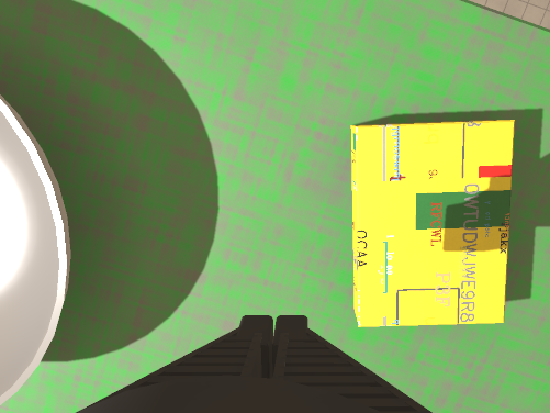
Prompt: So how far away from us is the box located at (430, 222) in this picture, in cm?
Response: 18.2 centimetres

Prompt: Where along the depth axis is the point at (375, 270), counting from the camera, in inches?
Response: 7.4 inches

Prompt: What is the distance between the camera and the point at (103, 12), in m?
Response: 0.194 metres

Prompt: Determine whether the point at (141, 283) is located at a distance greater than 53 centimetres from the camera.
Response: Nope

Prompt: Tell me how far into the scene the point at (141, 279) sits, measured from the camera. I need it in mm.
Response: 222 millimetres

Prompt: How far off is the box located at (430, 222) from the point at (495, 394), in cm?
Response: 11.5 centimetres

